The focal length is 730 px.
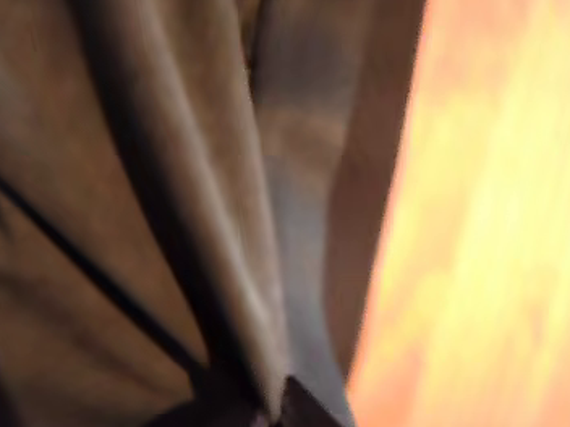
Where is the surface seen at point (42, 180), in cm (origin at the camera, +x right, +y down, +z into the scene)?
(-5.0, -0.7, 14.9)

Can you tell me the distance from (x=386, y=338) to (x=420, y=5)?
0.297 feet

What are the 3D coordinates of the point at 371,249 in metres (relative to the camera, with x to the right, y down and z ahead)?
(0.023, 0.010, 0.196)

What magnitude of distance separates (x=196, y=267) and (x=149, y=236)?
12 mm

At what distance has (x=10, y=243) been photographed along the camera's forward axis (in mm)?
150

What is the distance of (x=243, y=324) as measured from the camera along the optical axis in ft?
0.496

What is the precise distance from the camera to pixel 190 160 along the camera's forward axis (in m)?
0.156

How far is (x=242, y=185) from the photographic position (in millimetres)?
163

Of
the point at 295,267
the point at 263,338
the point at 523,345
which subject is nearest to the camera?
the point at 263,338

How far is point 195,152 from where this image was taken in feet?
0.515

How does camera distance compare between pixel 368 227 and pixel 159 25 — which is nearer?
pixel 159 25

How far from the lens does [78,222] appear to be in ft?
0.498

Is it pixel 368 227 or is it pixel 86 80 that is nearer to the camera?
pixel 86 80

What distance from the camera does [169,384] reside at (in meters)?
0.160

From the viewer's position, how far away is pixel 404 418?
0.659ft

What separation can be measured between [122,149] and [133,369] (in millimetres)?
48

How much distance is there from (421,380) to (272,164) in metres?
0.076

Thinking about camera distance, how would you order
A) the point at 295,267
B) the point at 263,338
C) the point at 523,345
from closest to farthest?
the point at 263,338, the point at 295,267, the point at 523,345

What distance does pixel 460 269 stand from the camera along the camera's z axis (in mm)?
208

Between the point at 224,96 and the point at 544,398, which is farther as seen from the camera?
the point at 544,398

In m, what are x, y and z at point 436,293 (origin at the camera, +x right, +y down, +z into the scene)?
(0.042, 0.022, 0.205)

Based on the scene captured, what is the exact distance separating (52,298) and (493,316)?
0.125 metres

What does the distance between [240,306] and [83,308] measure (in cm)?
3.4
